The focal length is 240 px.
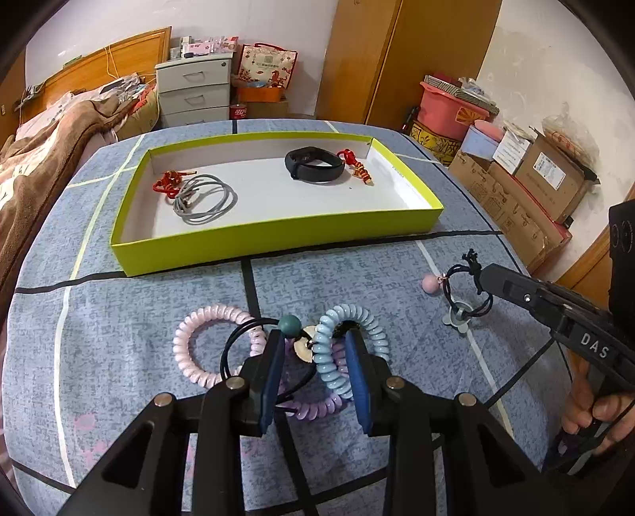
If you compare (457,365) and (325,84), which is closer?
(457,365)

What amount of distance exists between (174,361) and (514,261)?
1.211 feet

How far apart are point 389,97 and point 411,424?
117.8 cm

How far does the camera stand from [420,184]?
0.228 meters

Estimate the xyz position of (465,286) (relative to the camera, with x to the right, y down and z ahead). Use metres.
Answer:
(0.140, 0.012, 0.194)

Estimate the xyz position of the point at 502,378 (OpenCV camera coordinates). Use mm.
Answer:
(155, 86, 142)

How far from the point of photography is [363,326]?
142 mm

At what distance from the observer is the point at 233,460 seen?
4.6cm

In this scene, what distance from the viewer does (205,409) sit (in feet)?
0.201

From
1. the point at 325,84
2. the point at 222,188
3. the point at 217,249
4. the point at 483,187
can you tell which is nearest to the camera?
the point at 217,249

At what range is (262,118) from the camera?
4.319 ft

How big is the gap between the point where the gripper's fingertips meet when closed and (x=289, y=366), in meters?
0.022

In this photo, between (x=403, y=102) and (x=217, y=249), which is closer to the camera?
(x=217, y=249)

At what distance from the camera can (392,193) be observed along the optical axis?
0.257 metres

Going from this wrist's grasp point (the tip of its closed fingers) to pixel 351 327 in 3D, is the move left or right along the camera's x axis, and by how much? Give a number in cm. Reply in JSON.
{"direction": "right", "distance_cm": 2.2}

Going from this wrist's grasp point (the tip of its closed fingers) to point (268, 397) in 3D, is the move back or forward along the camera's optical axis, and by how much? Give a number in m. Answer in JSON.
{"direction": "back", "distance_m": 0.056}

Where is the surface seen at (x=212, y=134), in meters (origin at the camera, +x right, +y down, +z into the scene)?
(-0.144, -0.198, 0.286)

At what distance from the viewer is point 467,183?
0.601 metres

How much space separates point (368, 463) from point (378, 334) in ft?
0.259

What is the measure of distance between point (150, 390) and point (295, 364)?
8.9 cm

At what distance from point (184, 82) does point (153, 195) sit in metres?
1.150

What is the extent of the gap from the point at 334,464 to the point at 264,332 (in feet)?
0.286

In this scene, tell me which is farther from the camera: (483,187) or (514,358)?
(483,187)

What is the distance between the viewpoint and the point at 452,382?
5.43 inches

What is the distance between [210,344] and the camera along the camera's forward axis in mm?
131

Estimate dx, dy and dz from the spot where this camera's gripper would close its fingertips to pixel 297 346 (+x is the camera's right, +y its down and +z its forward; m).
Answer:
(-0.009, 0.006, 0.001)

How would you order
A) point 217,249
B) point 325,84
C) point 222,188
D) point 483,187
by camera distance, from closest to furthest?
1. point 217,249
2. point 222,188
3. point 483,187
4. point 325,84
